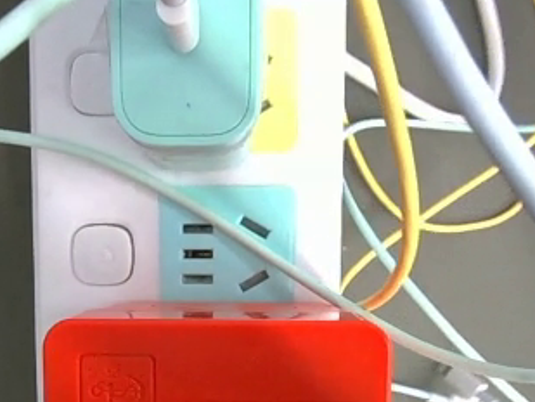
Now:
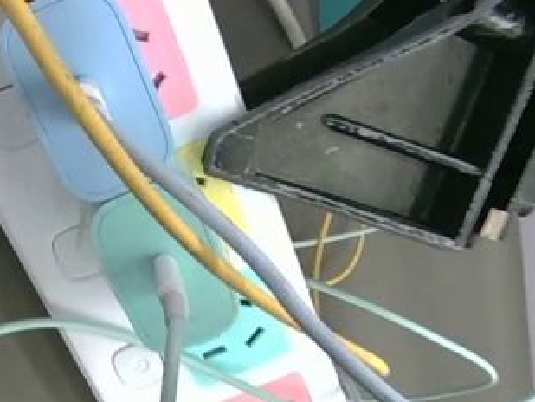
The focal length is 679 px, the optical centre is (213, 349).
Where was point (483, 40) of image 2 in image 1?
out of view
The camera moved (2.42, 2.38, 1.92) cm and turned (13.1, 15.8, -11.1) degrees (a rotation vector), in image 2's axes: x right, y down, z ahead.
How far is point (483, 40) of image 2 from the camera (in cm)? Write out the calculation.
Same point in image 1: out of view, so can't triangulate
Depth ≈ 18.9 cm
